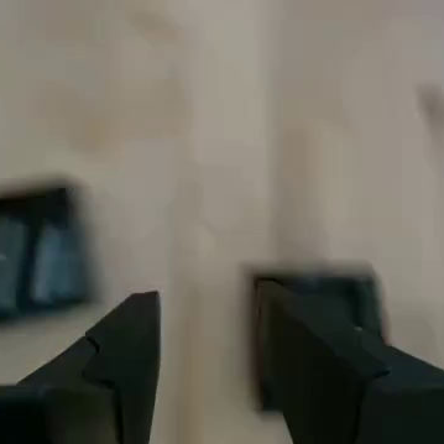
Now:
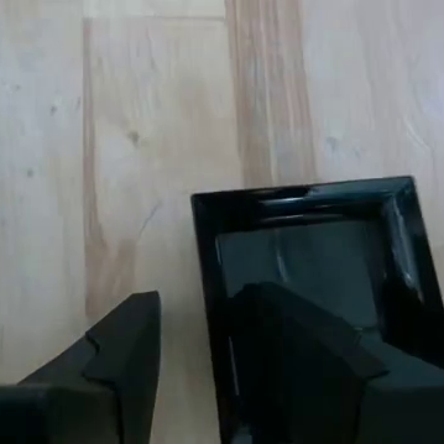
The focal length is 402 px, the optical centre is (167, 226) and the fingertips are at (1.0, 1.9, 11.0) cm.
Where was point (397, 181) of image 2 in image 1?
[366, 272]
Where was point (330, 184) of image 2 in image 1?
[327, 271]
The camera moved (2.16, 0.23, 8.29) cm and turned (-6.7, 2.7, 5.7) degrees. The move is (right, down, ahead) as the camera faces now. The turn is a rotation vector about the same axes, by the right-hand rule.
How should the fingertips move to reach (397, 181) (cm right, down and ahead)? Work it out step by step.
Match in image 1: (366, 272)
Lens distortion: small
Without the rotation = (366, 272) rotated by (6.7, -2.7, -5.7) degrees = (343, 206)
Shift in x = 343 - 397 = -54 px
Pixels from centre = 343 - 167 = 176 px
Depth = (focal length × move right - pixels from centre × move ahead) / shift = (402 × 2.16 - 176 × 8.29) / (-54) = (868.32 - 1459.04) / (-54) = -590.72 / (-54) = 10.9 cm
Right of the camera = (x - centre x) × depth / focal length = (397 - 167) × 10.9 / 402 = 6.2 cm
Down from the camera = (y - centre y) × depth / focal length = (181 - 226) × 10.9 / 402 = -1.2 cm
From the fingertips = (right, down, depth) - fingertips = (6.2, -1.2, 10.9) - (1.0, 1.9, 11.0) = (5.2, -3.1, -0.1) cm
Would the fingertips close on that exact spot? no
